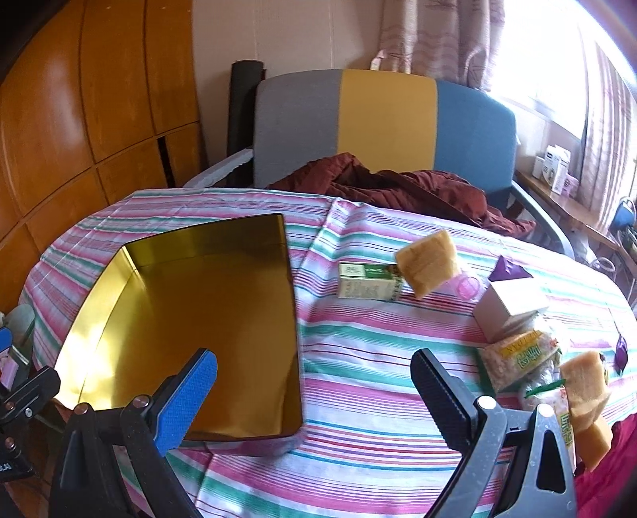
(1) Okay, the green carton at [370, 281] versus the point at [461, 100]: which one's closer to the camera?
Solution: the green carton at [370, 281]
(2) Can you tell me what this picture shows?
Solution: Two dark gripper arms reach over a striped cloth holding a shiny gold tray and an assortment of small boxes, packets and sponge-like blocks, with a grey, yellow and blue chair by a bright window behind.
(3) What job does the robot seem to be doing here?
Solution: Sorting or packing small items on a table
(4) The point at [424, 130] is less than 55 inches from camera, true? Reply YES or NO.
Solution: YES
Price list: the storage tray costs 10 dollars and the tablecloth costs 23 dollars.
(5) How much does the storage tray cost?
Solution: 10 dollars
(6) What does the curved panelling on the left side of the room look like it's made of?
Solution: Polished wood
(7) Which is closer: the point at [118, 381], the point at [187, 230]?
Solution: the point at [118, 381]
